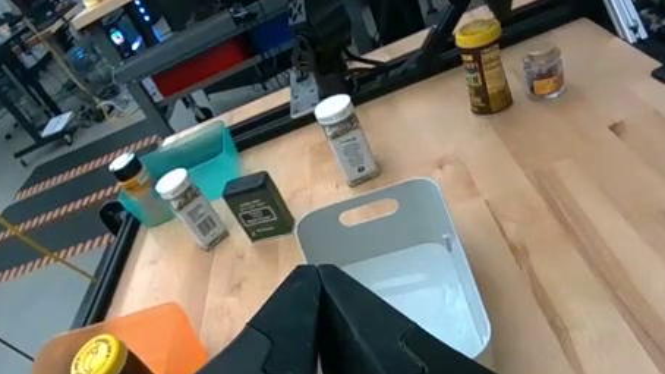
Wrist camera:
Q1. What is the true length of the white-lidded spice jar located at [336, 116], not its size in pixels?
Options: 24.5 centimeters | 5.2 centimeters | 2.4 centimeters | 11.3 centimeters
A1. 11.3 centimeters

Q2. Would a 3 centimeters slot accommodate the white-lidded spice jar located at [336, 116] widthwise?
Options: Yes | No
A2. No

Q3. What's the range from the camera to the grey bin?
Options: 90.0 centimeters | 48.6 centimeters | 166.6 centimeters | 308.6 centimeters
A3. 48.6 centimeters

